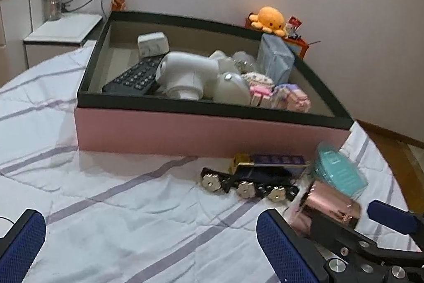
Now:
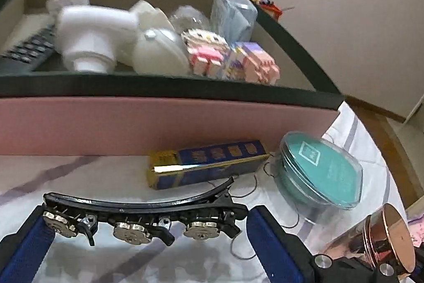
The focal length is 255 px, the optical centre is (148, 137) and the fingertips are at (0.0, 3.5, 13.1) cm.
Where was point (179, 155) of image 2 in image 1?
[252, 157]
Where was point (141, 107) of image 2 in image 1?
[229, 125]
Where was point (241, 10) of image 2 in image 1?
[282, 57]
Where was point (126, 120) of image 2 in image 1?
[218, 133]
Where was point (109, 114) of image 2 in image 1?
[213, 127]
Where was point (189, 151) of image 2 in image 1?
[257, 155]
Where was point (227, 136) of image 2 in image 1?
[279, 147]
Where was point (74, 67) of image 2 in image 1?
[177, 95]
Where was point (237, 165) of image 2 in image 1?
[287, 167]
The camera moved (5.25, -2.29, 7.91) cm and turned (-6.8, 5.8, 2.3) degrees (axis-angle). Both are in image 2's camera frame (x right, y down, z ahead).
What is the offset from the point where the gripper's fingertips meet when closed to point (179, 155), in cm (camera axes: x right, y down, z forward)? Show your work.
Same point in image 1: (252, 157)
Lens distortion: too large to triangulate
Estimated depth ≈ 14.5 cm
Right of the camera = (x - centre x) × depth / focal length = (179 - 148) × 14.5 / 255 = 1.8 cm
Down from the camera = (y - centre y) × depth / focal length = (155 - 137) × 14.5 / 255 = 1.0 cm
From the fingertips = (right, down, depth) - fingertips = (1.8, 1.0, 14.5) - (0.0, 3.5, 13.1) = (1.8, -2.5, 1.4) cm
If I closed now, would that point be between the fingertips? no
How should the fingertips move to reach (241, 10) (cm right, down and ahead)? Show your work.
Same point in image 1: (282, 57)
Lens distortion: too large to triangulate
Estimated depth ≈ 22.5 cm
Right of the camera ≈ 9.5 cm
Down from the camera ≈ -13.0 cm
From the fingertips = (right, down, depth) - fingertips = (9.5, -13.0, 22.5) - (0.0, 3.5, 13.1) = (9.5, -16.5, 9.4) cm
If I closed now, would that point be between the fingertips? no
